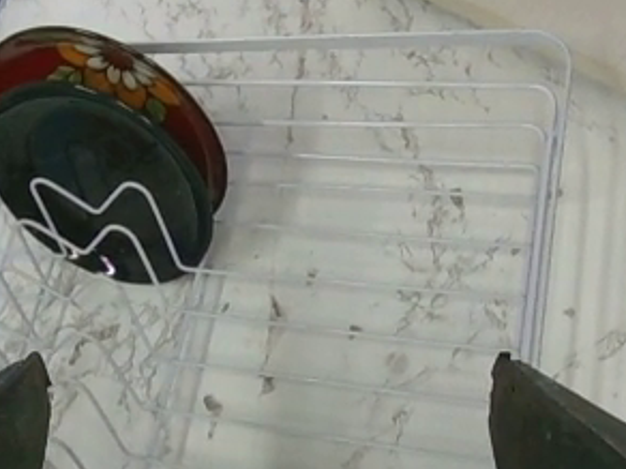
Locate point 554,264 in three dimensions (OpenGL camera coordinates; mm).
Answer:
(133, -17, -469)

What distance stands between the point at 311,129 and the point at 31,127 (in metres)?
0.181

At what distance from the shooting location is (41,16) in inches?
26.88

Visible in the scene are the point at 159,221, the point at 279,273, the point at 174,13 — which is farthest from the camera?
the point at 174,13

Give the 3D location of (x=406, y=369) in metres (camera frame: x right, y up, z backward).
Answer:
(0.051, -0.075, -0.466)

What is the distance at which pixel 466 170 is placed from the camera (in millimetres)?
509

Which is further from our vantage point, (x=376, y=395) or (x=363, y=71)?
(x=363, y=71)

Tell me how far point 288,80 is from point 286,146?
53 mm

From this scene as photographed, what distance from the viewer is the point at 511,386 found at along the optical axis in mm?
136

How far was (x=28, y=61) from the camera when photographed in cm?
45.5

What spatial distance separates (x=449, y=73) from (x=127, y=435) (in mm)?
303

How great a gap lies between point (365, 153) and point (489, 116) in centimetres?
7.9

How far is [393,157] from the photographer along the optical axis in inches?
20.78

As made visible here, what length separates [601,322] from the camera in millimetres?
447

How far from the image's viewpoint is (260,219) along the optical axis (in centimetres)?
53.6

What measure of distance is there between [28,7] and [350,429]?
456mm

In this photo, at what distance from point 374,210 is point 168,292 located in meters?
0.141

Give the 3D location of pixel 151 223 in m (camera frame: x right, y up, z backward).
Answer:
(-0.095, 0.006, -0.486)

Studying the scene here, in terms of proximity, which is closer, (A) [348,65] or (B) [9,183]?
(B) [9,183]

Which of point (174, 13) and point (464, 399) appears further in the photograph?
point (174, 13)

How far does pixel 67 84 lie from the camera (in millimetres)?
446

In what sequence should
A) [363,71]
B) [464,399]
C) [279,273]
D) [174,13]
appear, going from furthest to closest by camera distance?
[174,13] > [363,71] > [279,273] > [464,399]

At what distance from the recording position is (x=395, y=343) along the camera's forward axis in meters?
0.475
